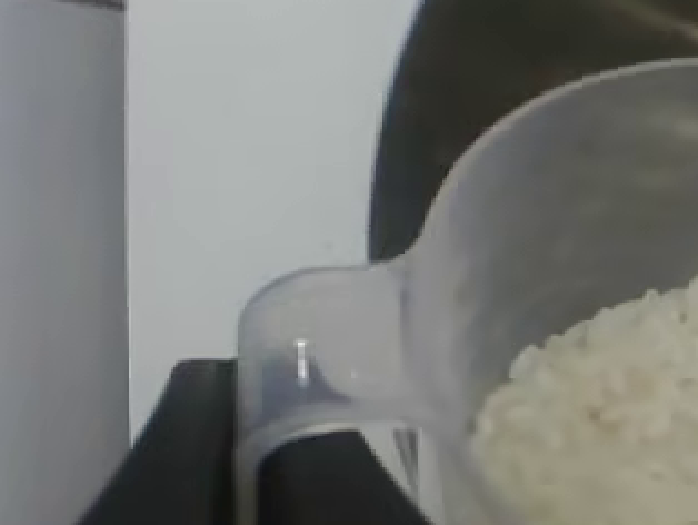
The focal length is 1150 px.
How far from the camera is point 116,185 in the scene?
55.7 centimetres

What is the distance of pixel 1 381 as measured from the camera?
0.505 meters

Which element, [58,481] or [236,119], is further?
[58,481]

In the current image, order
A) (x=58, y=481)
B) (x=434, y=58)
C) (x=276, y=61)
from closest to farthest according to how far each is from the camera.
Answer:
(x=434, y=58), (x=276, y=61), (x=58, y=481)

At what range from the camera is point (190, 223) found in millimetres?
440

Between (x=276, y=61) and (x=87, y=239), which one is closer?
(x=276, y=61)

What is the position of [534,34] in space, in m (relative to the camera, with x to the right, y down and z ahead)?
(0.040, -0.049, 0.250)

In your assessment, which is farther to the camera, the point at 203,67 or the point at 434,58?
the point at 203,67

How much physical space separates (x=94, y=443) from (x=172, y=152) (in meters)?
0.166

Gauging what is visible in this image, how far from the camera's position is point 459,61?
24.7cm

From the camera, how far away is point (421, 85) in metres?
0.246

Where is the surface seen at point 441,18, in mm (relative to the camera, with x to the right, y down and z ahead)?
(19, -51, 241)

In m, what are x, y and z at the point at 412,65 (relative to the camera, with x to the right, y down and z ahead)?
(0.013, -0.042, 0.243)

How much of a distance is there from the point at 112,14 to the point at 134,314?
18.1 cm

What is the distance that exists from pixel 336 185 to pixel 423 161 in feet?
0.439

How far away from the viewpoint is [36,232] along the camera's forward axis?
52.5cm

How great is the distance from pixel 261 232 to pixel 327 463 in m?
0.318

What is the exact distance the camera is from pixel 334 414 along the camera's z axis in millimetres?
106

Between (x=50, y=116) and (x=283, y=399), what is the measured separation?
0.456 meters

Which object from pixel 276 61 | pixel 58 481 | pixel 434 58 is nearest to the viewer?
pixel 434 58

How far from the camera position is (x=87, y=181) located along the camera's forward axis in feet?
1.795

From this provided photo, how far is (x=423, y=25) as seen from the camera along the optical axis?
0.240 metres

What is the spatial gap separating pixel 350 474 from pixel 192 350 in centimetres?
35.0
